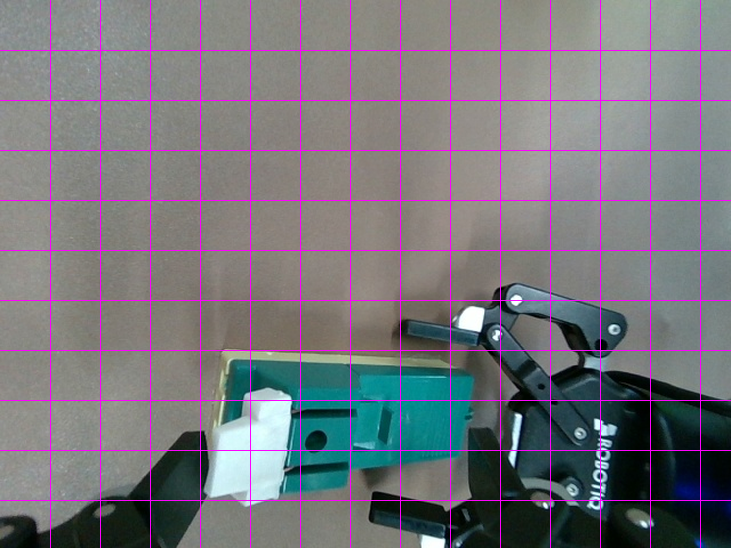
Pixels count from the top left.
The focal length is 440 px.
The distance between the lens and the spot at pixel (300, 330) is 0.210 m.
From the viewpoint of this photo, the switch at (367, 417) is 0.194 m away.
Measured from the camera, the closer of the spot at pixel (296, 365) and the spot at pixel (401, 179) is the spot at pixel (296, 365).
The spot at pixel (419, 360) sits 0.238 m from the camera.
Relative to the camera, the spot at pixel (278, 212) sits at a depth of 0.199 m.
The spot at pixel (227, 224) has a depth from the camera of 0.189 m.
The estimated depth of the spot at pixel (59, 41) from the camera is 0.156 m.
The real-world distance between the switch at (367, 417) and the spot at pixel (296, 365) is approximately 0.039 m.
